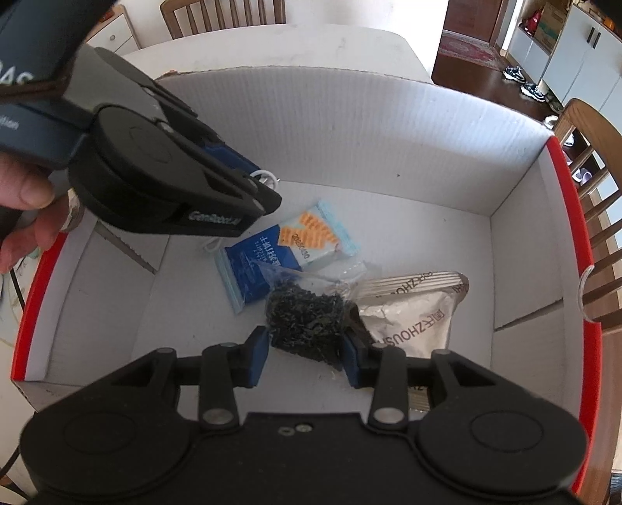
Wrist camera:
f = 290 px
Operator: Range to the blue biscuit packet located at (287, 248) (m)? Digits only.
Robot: 0.196
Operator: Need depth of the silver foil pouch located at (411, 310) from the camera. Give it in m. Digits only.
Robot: 0.151
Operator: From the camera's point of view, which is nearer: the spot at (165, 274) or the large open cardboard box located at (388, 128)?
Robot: large open cardboard box located at (388, 128)
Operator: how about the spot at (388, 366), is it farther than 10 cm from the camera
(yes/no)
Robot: no
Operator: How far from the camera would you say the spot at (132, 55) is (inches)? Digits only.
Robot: 15.9
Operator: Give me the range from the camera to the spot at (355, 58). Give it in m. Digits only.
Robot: 0.319
